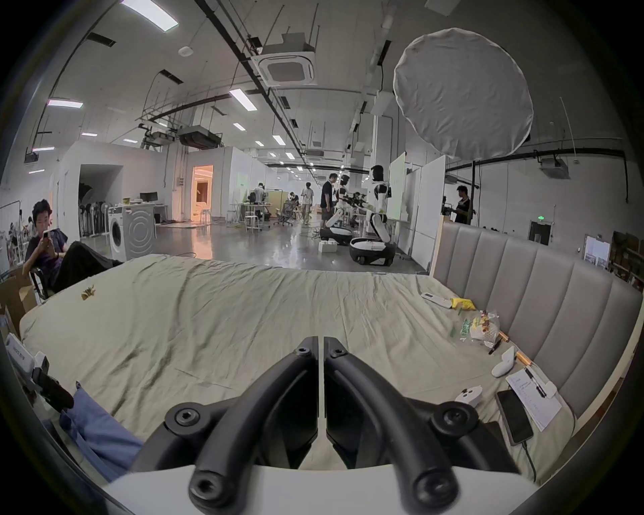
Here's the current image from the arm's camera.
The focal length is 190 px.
Depth of point (241, 188) from the viewer? (Unit: m) Leave out the unit.
6.96
In this picture, how far from the camera is point (369, 208)? (Unit: m) Leave out the unit.
2.67
What is the depth value of point (330, 164)? (Unit: m) Leave out the unit.
7.15
What's the distance between point (485, 199) and point (330, 164)? (Unit: m) Leave out the unit.
6.35
what depth is point (197, 236) at
(Unit: m) Leave out the unit.
4.23
Say whether point (476, 205) is located less than 10 metres from the camera that shot this.
yes
How far is point (485, 199) from where the picture was taken? (Unit: m) Leave out the unit.
5.23
